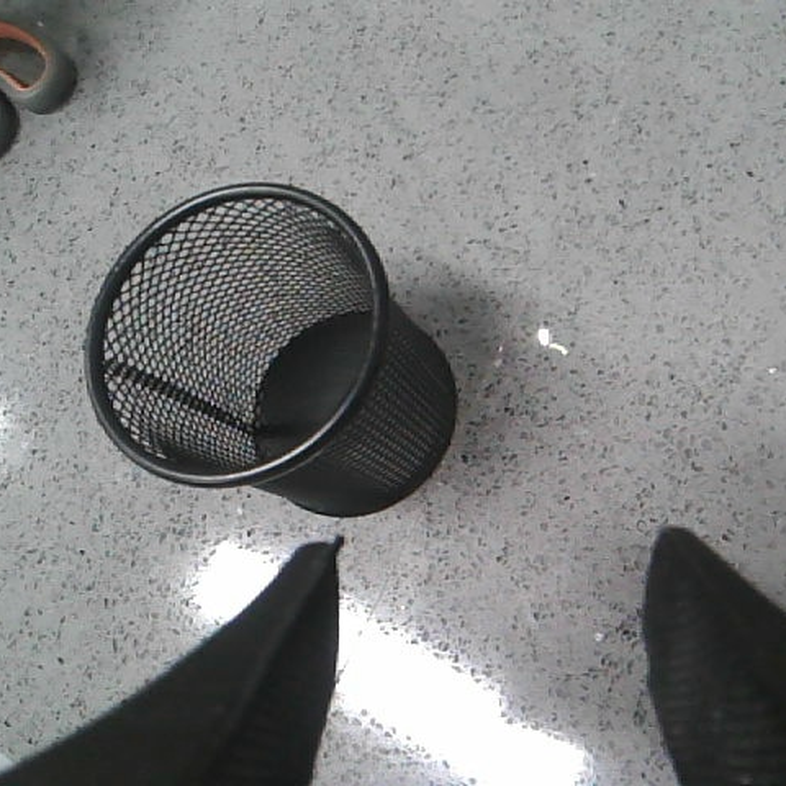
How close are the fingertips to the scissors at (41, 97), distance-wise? Approx. 37.8 cm.
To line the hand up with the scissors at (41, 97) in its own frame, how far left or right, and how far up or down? 21.1 cm left / 6.0 cm up.
